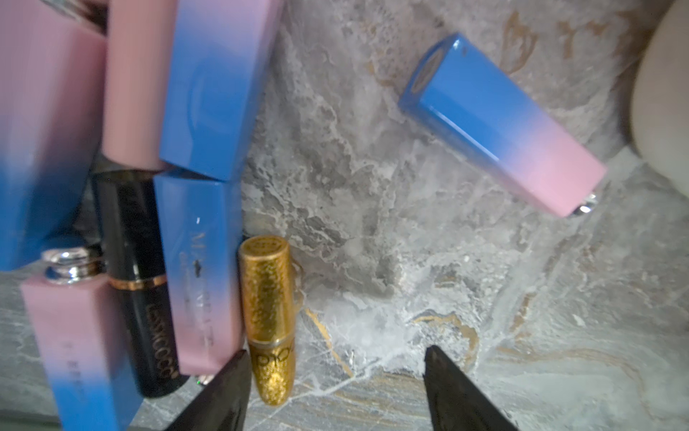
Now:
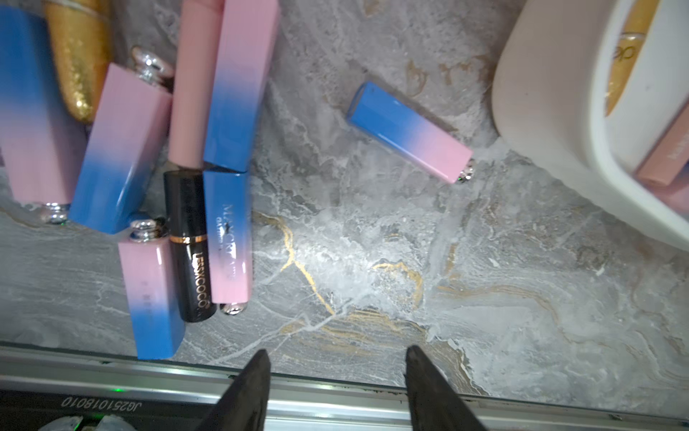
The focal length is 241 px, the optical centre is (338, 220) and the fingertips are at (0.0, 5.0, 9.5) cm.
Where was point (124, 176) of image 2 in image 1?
[17, 175]
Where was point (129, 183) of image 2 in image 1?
[29, 187]
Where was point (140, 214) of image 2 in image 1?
[69, 235]
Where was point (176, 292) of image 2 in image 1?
[123, 357]
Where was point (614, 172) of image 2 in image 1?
out of view
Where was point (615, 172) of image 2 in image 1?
out of view
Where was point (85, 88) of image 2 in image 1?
out of view
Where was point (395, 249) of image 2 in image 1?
[447, 298]
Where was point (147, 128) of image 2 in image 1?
[55, 94]
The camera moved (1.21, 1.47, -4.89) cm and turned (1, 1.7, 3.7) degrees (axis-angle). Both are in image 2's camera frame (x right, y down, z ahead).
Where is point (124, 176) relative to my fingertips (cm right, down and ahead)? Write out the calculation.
Same point in image 1: (17, 175)
Lens distortion: small
Without the rotation = (17, 175) rotated by (-1, -1.7, -3.7) degrees = (-5, 199)
Shift in x = -5 - 124 = -129 px
Pixels from centre = -5 - 338 = -343 px
Depth = (focal length * move right - pixels from centre * move ahead) / shift = (241 * 1.21 - (-343) * (-4.89)) / (-129) = (291.61 - 1677.27) / (-129) = -1385.66 / (-129) = 10.7 cm
Right of the camera = (x - centre x) * depth / focal length = (124 - 338) * 10.7 / 241 = -9.5 cm
Down from the camera = (y - centre y) * depth / focal length = (176 - 220) * 10.7 / 241 = -2.0 cm
From the fingertips = (right, down, depth) - fingertips = (-9.5, -2.0, 10.7) - (0.0, 5.0, 9.5) = (-9.5, -7.0, 1.2) cm
Between the fingers? no
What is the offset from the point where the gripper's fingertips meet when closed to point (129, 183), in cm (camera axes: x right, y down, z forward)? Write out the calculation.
Same point in image 1: (29, 187)
Lens distortion: small
Without the rotation = (29, 187) rotated by (-1, -1.7, -3.7) degrees = (8, 211)
Shift in x = 8 - 129 = -121 px
Pixels from centre = 8 - 338 = -330 px
Depth = (focal length * move right - pixels from centre * move ahead) / shift = (241 * 1.21 - (-330) * (-4.89)) / (-121) = (291.61 - 1613.7) / (-121) = -1322.09 / (-121) = 10.9 cm
Right of the camera = (x - centre x) * depth / focal length = (129 - 338) * 10.9 / 241 = -9.5 cm
Down from the camera = (y - centre y) * depth / focal length = (183 - 220) * 10.9 / 241 = -1.7 cm
From the fingertips = (right, down, depth) - fingertips = (-9.5, -1.7, 10.9) - (0.0, 5.0, 9.5) = (-9.5, -6.7, 1.4) cm
Between the fingers? no
